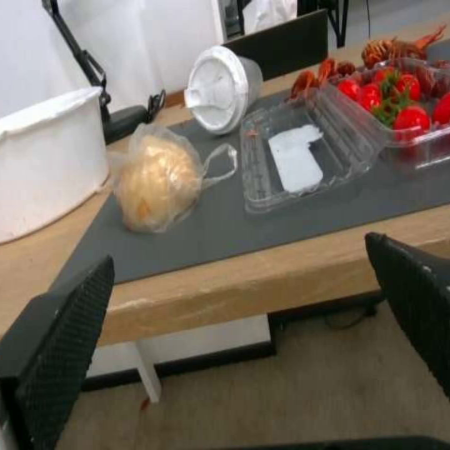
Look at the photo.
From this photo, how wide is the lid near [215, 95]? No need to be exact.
For the lid near [215, 95], the width is 87mm.

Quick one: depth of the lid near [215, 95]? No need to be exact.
The lid near [215, 95] has a depth from the camera of 417mm.

